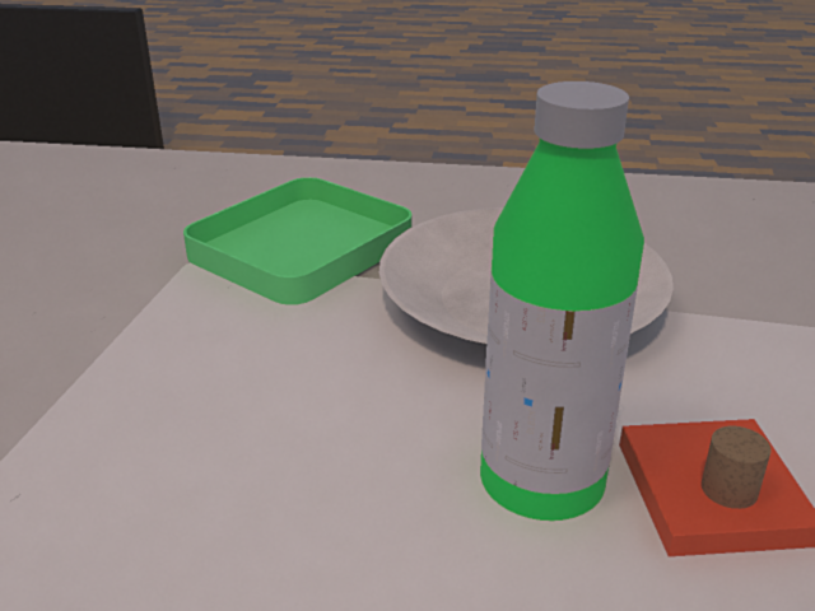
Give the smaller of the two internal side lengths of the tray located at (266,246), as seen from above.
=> 10.1 cm.
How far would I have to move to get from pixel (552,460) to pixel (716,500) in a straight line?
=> 6.9 cm.
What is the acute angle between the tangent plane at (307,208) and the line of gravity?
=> 90 deg.
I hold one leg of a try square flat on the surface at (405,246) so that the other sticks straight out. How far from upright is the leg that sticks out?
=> 32 deg.
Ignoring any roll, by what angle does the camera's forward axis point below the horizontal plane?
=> 31 deg.
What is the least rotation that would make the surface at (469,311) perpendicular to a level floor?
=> 90 deg.
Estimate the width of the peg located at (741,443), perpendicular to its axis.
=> 2.2 cm.
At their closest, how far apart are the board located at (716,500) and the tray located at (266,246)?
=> 19.8 cm.
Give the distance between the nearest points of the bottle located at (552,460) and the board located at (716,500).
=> 1.2 cm.
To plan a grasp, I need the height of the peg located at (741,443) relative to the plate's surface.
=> 2.4 cm.
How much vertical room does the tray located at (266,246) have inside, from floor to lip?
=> 1.6 cm.
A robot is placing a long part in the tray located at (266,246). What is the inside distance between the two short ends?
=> 11.4 cm.
